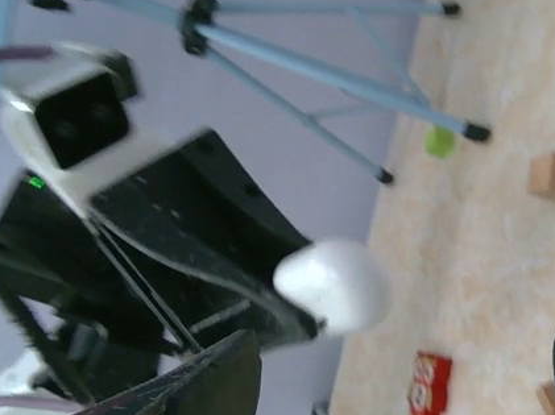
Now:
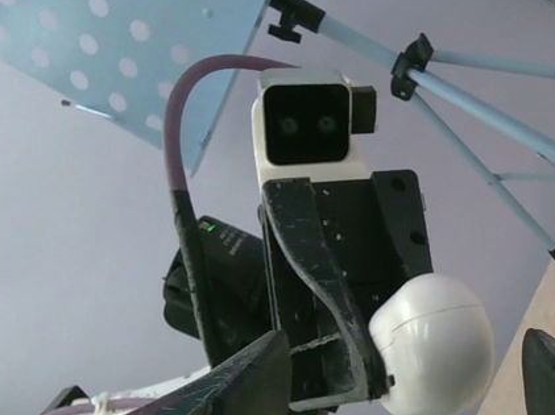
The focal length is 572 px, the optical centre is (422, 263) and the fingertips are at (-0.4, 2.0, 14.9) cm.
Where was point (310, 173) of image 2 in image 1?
[115, 166]
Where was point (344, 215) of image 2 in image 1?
[166, 190]
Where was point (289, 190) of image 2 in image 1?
[115, 197]
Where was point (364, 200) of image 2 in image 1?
[175, 169]
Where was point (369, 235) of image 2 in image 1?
[197, 199]
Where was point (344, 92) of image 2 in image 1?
[109, 78]
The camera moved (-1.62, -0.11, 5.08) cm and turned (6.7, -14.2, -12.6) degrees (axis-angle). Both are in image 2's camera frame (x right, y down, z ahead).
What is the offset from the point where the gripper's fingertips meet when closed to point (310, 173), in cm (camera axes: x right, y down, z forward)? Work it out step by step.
In image 1: (115, 166)
Lens distortion: too large to triangulate
Estimated depth ≈ 27.5 cm
Right of the camera = (x − centre x) × depth ÷ focal length = (310 − 422) × 27.5 ÷ 572 = -5.4 cm
Down from the camera = (y − centre y) × depth ÷ focal length = (173 − 263) × 27.5 ÷ 572 = -4.3 cm
From the fingertips = (right, down, depth) − fingertips = (-5.4, -4.3, 27.5) − (-0.4, 2.0, 14.9) = (-5.0, -6.3, 12.6) cm
Would the fingertips close on that exact spot? no
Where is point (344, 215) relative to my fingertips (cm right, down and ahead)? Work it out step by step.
In image 1: (166, 190)
Lens distortion: too large to triangulate
Estimated depth ≈ 26.2 cm
Right of the camera = (x − centre x) × depth ÷ focal length = (344 − 422) × 26.2 ÷ 572 = -3.6 cm
Down from the camera = (y − centre y) × depth ÷ focal length = (215 − 263) × 26.2 ÷ 572 = -2.2 cm
From the fingertips = (right, down, depth) − fingertips = (-3.6, -2.2, 26.2) − (-0.4, 2.0, 14.9) = (-3.2, -4.2, 11.3) cm
Would the fingertips close on that exact spot? no
